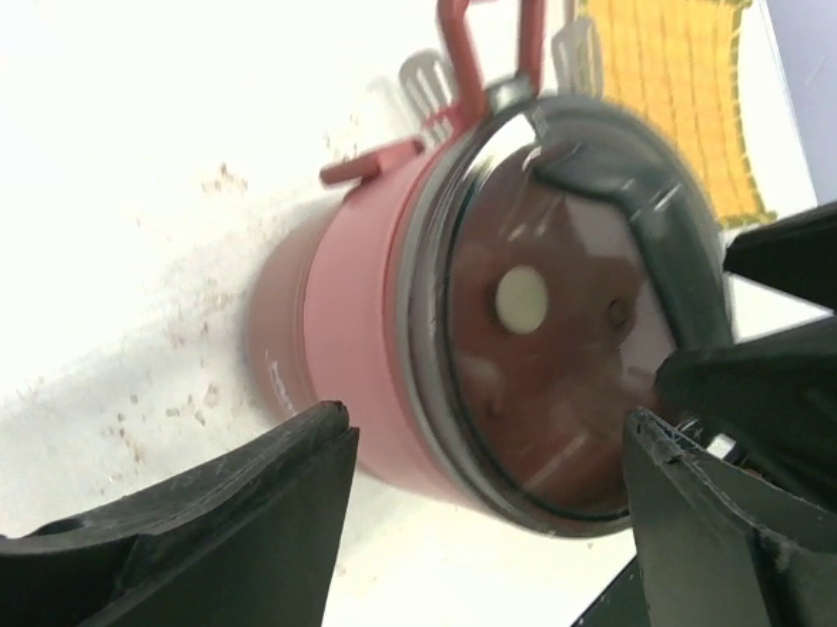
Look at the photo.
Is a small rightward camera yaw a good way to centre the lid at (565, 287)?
Yes

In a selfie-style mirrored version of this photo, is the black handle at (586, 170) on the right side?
No

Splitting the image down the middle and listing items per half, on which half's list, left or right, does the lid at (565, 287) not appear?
Left

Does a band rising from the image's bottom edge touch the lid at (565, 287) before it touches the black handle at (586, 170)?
Yes

